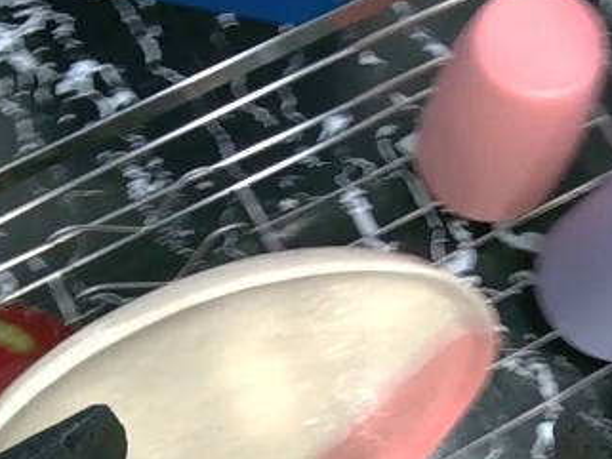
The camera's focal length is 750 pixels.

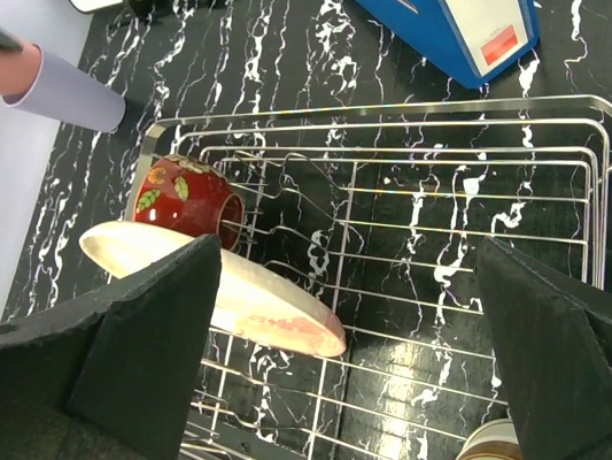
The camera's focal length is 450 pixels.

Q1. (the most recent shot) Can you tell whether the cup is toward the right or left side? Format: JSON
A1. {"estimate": "left"}

